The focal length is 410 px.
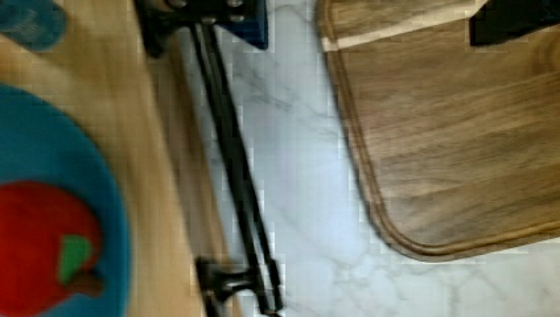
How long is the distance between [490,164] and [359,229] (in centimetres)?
13.7

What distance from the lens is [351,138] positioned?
1.303 ft

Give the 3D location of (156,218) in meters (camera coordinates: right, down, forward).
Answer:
(-0.089, 0.044, 0.280)

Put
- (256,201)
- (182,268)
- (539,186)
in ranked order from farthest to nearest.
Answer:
(539,186), (256,201), (182,268)

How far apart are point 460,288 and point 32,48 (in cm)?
41.7

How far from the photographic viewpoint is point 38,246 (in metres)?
0.21

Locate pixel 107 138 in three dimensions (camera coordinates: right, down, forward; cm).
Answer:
(-12.6, -1.1, 28.9)

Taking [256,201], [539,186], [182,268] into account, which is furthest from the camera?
[539,186]

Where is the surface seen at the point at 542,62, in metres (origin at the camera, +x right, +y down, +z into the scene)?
(0.249, -0.089, 0.397)

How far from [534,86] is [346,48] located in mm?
184

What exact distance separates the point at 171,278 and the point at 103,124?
118 millimetres

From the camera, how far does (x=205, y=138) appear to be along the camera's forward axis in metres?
0.42

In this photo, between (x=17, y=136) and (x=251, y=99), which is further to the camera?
(x=251, y=99)

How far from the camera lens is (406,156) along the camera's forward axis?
1.285 ft

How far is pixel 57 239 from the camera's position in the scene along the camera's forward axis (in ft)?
0.71

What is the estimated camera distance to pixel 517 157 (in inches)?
15.18

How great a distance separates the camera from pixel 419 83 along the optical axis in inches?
15.77

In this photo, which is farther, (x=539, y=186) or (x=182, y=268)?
(x=539, y=186)

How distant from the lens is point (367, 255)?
395mm

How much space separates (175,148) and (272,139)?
0.12 m

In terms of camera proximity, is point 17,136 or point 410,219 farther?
point 410,219

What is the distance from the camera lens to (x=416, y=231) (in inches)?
15.01

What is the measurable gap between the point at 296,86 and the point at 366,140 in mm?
92
